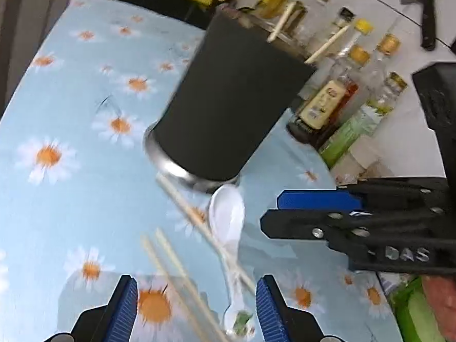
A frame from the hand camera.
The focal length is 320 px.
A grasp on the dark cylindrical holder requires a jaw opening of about 3.8 inches.
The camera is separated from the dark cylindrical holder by 9.7 inches.
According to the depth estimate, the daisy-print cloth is 9.6 inches from the camera.
